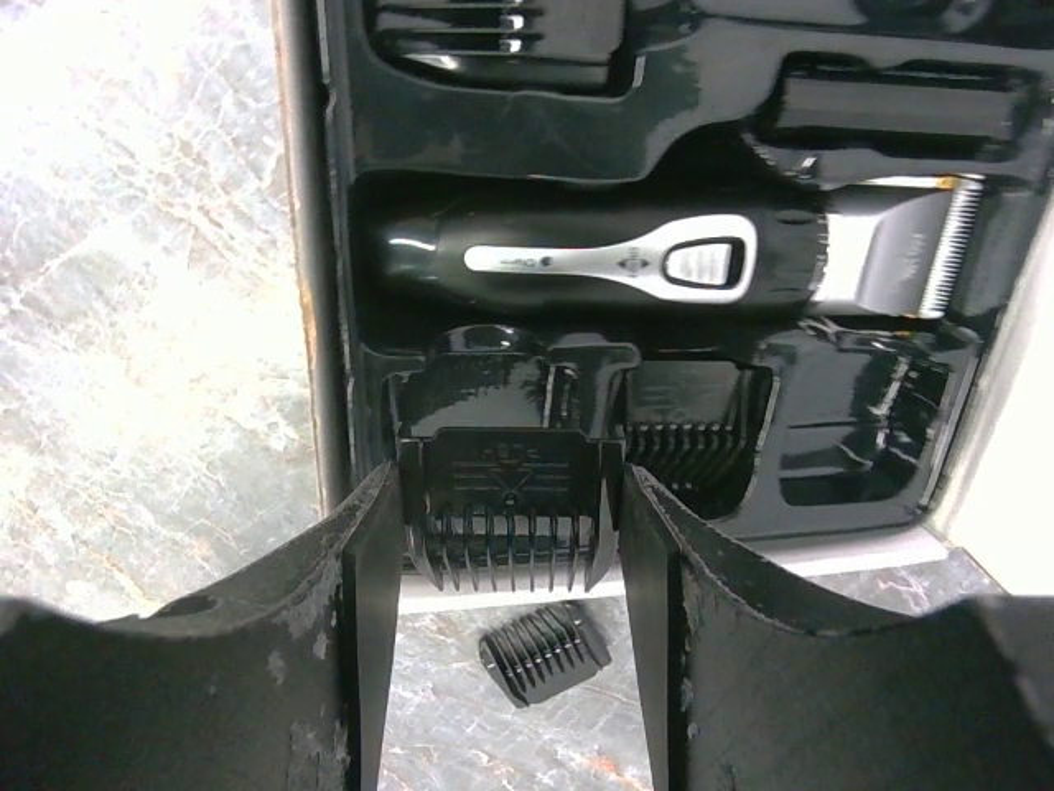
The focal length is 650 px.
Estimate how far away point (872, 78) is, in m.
0.16
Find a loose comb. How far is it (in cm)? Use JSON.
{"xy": [544, 655], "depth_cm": 28.0}
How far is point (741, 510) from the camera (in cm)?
20.7
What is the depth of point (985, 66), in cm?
16.2
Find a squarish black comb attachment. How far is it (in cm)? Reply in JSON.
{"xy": [508, 528], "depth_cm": 13.7}
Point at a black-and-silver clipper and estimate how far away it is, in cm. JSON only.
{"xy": [659, 261], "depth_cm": 16.7}
